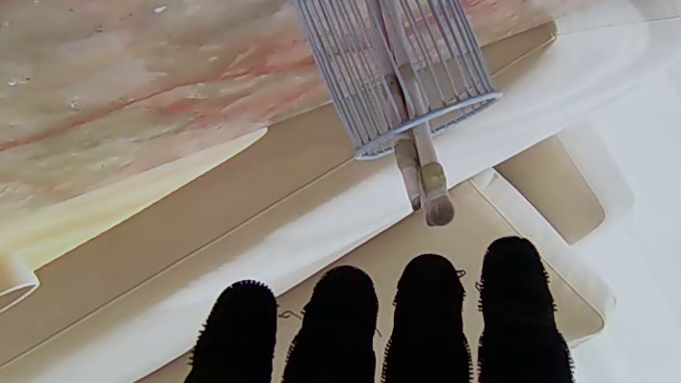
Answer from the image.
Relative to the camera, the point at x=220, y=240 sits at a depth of 53.5 cm.
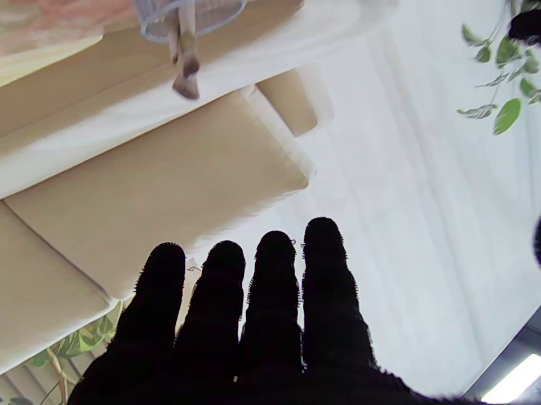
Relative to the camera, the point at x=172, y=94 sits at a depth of 50.1 cm.
